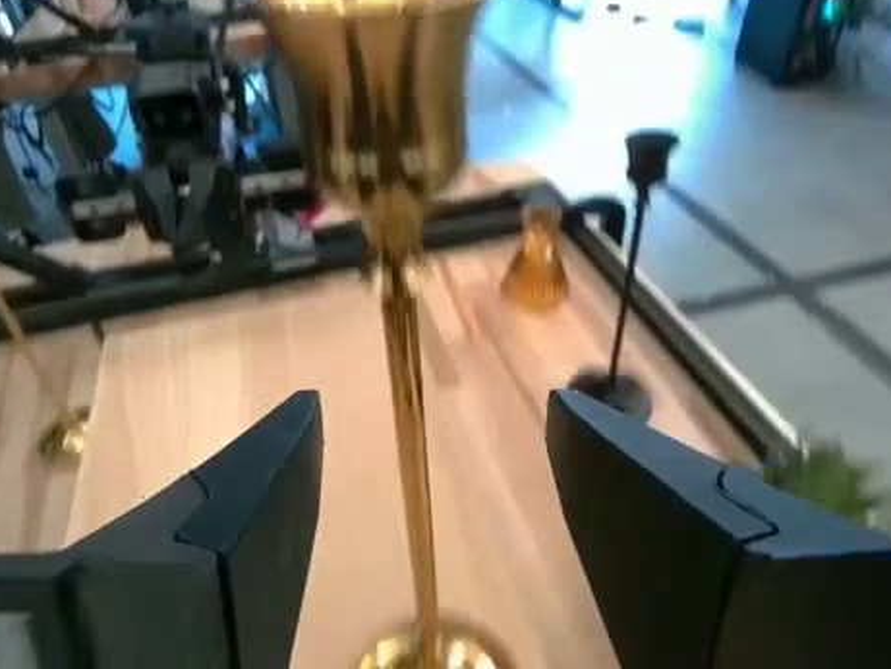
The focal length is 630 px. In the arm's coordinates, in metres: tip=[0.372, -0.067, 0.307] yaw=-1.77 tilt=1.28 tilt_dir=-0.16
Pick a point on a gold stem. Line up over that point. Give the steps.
Gold stem: at (402, 360)
Spot straight below the gripper: below the picture
Error right in the picture ≈ -0.008 m
Error up in the picture ≈ 0.013 m
Picture right, in the arm's axes = (cos(yaw), sin(yaw)) = (cos(-1.77), sin(-1.77)) = (-0.198, -0.980)
Picture up, in the arm's axes = (-sin(yaw), cos(yaw)) = (0.980, -0.198)
Move = error right · picture right + error up · picture up = -0.008 · (-0.198, -0.980) + 0.013 · (0.980, -0.198) = (0.014, 0.005) m
New position = tip + move = (0.372, -0.067) + (0.014, 0.005) = (0.386, -0.062) m
Distance to move = √(0.014² + 0.005²) = 0.015 m
Lined up to begin with (within 0.02 m)? 0.015 < 0.02, so yes
